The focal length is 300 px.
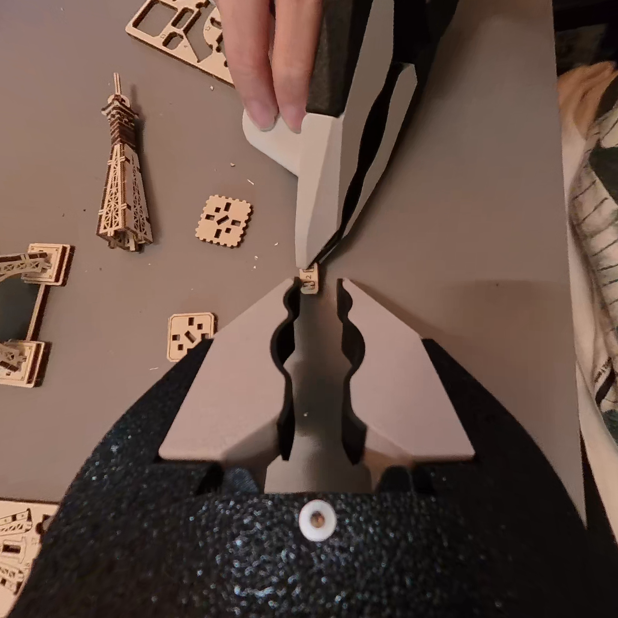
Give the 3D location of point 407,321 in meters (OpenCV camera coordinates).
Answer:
(0.048, 0.006, 0.145)

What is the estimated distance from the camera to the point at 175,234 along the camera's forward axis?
17.9cm

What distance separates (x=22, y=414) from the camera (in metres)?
0.17

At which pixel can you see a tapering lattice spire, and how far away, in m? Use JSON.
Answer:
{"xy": [123, 195], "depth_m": 0.169}

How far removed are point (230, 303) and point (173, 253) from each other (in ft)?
0.16

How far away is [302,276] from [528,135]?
0.14 meters

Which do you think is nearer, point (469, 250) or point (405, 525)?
point (405, 525)

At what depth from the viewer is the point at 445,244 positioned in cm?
14.9

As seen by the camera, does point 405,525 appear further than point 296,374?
No

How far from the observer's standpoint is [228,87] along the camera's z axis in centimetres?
19.2

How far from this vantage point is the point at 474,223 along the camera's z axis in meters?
0.15

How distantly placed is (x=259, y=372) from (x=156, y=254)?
0.13 meters

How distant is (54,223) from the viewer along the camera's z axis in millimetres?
196

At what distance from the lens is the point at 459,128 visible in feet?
0.52

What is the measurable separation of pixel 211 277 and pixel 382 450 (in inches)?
5.25

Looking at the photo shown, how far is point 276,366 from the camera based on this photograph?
0.281 ft

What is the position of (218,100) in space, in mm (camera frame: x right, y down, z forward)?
(-56, -129, 192)

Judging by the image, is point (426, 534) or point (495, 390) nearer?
point (426, 534)
